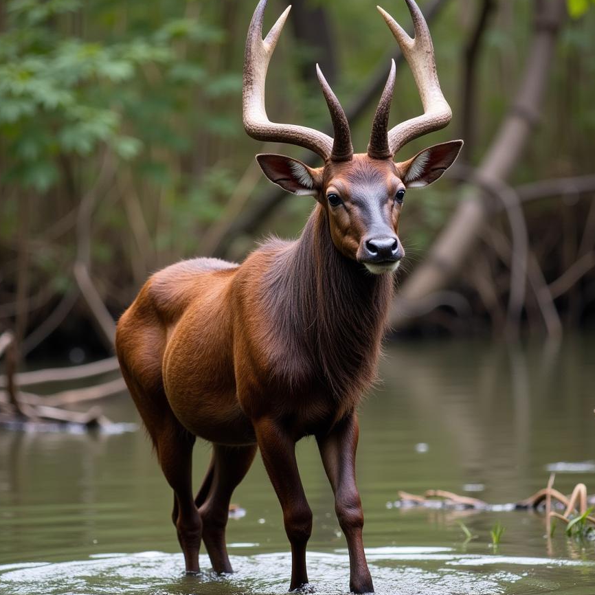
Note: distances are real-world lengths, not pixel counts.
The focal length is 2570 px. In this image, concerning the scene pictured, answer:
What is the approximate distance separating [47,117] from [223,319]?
2017 cm

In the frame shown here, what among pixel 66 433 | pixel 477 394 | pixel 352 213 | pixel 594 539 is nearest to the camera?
pixel 352 213

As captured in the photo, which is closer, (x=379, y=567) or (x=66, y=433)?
(x=379, y=567)

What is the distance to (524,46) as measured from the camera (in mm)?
58602

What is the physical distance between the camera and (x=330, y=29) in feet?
147

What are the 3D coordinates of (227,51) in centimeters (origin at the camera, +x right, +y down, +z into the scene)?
(-119, -418, 4359)

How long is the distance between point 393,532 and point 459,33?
41934mm

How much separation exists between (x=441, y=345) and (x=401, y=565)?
30809mm

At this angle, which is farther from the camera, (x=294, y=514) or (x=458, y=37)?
(x=458, y=37)

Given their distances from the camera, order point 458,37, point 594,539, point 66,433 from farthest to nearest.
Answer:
1. point 458,37
2. point 66,433
3. point 594,539

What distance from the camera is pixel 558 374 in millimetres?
31670

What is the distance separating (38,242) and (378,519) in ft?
77.6

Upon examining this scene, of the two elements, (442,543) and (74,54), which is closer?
(442,543)

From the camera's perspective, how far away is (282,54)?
50777mm

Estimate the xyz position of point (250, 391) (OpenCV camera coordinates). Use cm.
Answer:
(-21, 43, 1166)

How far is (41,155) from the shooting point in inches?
1242

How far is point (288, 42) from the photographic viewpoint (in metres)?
53.6

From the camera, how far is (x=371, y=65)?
2262 inches

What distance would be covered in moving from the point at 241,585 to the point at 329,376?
135 centimetres

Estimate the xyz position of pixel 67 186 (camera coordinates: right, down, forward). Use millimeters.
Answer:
(-3424, -1653, 38305)

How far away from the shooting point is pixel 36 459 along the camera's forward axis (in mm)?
20581

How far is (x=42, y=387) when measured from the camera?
31649 millimetres

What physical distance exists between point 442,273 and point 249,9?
10256mm
